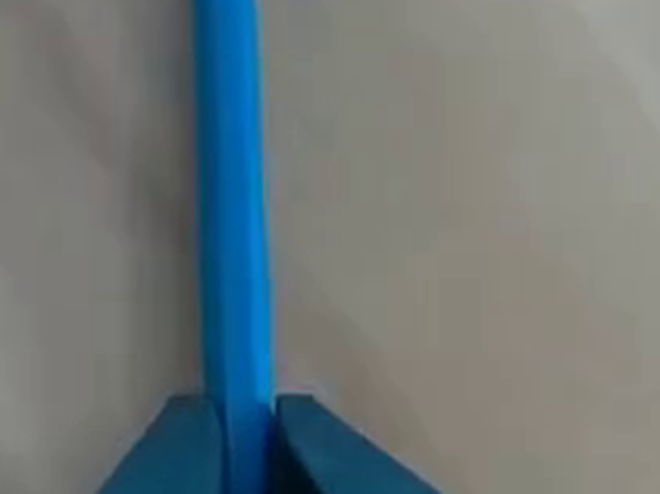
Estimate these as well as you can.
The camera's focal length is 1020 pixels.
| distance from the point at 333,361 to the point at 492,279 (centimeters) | 2.2 |
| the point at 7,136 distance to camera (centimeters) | 11.8 |
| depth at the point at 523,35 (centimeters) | 13.6 |
